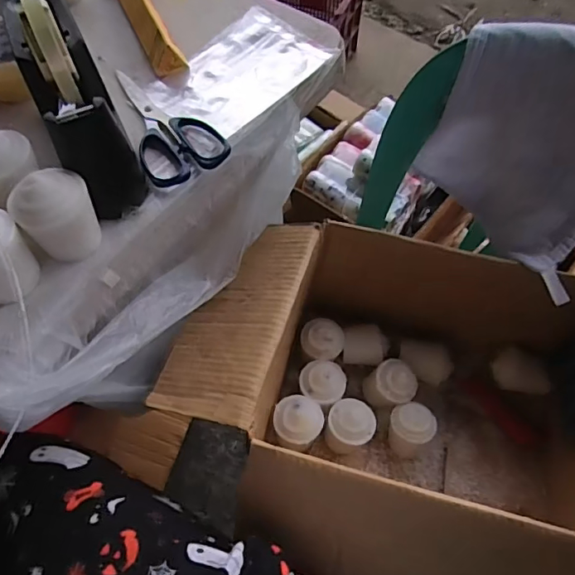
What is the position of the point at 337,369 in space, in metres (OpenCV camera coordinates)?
(0.063, 0.103, 0.624)

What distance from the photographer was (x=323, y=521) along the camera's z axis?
0.448 meters

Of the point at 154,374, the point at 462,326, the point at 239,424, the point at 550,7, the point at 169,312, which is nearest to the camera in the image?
the point at 239,424

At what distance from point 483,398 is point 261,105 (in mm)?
480

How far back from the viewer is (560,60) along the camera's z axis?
1.660 feet

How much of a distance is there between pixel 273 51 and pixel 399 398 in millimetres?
433

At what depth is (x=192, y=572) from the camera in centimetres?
39.3

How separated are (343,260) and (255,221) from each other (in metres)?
0.147

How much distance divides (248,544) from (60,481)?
0.623ft

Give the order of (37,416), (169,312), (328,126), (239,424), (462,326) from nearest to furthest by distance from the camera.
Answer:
(37,416) < (239,424) < (169,312) < (462,326) < (328,126)

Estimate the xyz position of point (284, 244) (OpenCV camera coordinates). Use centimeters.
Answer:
(-0.3, -4.9, 57.1)

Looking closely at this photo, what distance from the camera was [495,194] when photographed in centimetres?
59.3

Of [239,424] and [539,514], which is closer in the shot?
[239,424]

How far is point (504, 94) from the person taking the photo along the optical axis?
1.773ft

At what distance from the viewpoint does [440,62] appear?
20.47 inches

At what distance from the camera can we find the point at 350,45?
1.655 metres

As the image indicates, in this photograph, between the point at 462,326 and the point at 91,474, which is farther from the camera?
the point at 462,326

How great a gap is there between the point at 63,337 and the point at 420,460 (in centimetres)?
46.5

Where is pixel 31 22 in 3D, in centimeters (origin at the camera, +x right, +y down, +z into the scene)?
(-18.6, -19.2, 36.0)

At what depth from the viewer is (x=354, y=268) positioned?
646mm

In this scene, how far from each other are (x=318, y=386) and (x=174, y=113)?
1.151 feet

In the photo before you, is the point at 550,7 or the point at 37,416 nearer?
the point at 37,416

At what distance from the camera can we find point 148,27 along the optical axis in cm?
52.8
